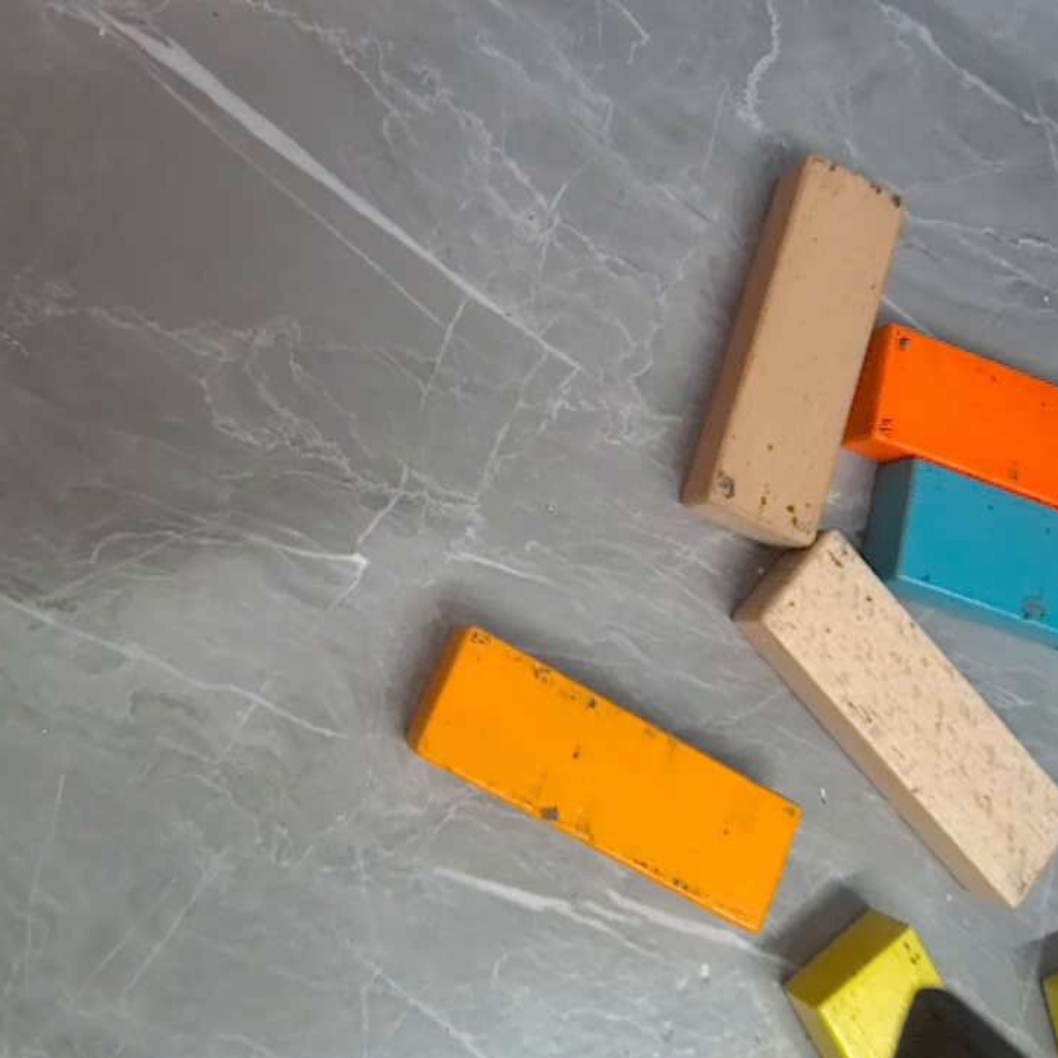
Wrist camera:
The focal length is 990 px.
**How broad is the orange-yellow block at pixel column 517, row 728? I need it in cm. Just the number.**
2.7

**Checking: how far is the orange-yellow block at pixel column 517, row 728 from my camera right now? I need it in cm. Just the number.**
20.9

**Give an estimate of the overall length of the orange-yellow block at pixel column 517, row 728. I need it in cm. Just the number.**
8.7

